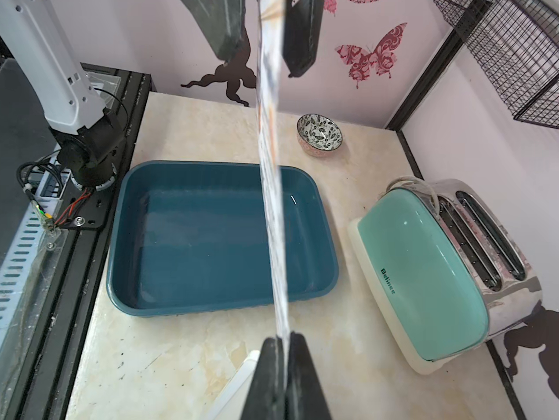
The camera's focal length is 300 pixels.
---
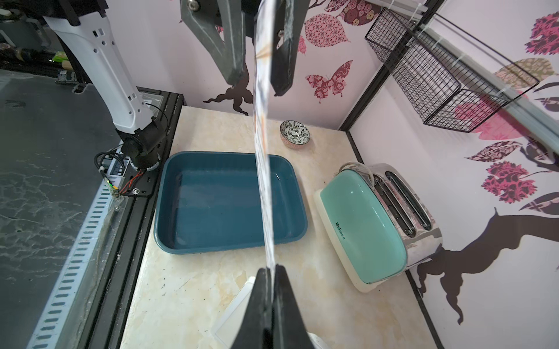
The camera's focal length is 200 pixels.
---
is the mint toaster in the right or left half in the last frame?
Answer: Right
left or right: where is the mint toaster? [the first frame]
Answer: Right
